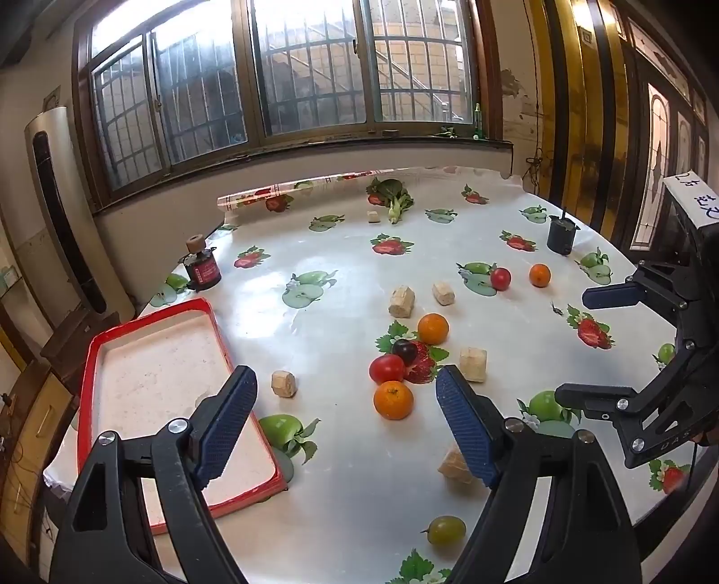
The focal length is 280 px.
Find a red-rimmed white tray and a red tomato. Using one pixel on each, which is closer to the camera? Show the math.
Red-rimmed white tray: at (151, 369), depth ≈ 28.6 cm
Red tomato: at (388, 368), depth ≈ 25.2 cm
Compare the depths: 25.2 < 28.6
Closer: red tomato
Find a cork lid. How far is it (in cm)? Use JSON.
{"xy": [196, 244], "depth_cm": 41.3}
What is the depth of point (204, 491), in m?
0.17
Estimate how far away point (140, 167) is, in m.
1.46
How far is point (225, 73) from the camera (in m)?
1.13
